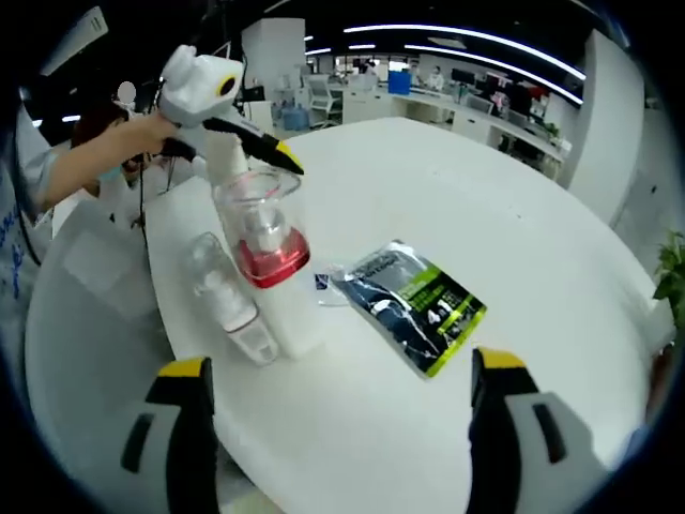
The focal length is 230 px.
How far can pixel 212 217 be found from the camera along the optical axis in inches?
14.23

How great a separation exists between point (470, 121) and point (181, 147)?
232.9cm

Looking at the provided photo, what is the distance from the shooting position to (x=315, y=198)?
389 millimetres

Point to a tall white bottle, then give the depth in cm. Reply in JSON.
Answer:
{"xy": [287, 305], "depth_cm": 12.8}

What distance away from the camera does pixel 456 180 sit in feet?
1.49

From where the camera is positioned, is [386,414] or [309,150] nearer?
[386,414]

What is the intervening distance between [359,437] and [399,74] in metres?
3.13

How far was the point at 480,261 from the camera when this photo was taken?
0.28 m

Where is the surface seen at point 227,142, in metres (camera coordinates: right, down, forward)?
(-0.058, -0.057, 0.094)

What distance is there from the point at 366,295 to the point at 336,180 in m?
0.28

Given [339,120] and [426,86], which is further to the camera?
[426,86]

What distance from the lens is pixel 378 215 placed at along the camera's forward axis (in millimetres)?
349

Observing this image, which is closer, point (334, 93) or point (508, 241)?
point (508, 241)

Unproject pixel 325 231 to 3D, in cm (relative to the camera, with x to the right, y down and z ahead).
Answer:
(-2.2, -3.3, 32.3)

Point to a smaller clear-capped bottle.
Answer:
[227, 300]

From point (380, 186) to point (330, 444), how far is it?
0.41 m

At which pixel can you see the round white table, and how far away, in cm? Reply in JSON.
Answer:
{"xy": [482, 203], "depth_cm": 38.7}

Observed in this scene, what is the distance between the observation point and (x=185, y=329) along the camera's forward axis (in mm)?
207

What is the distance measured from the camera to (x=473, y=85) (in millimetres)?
2784

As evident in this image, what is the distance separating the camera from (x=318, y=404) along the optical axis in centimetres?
16.3
